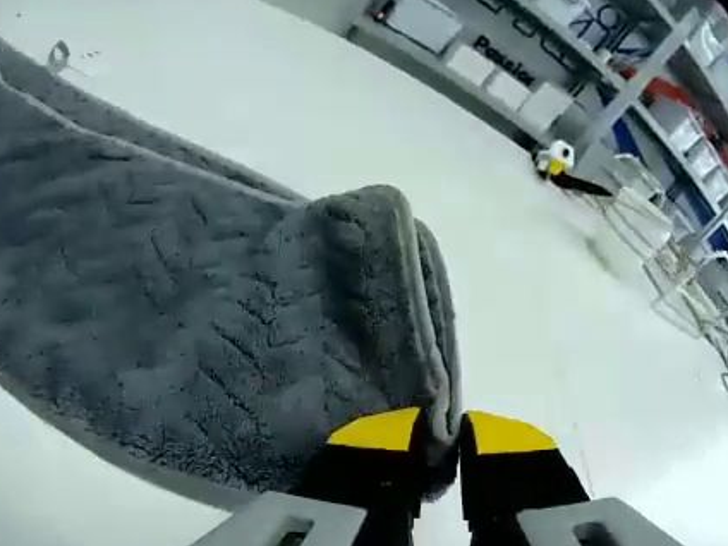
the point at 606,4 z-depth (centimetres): 156
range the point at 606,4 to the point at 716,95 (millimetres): 1011
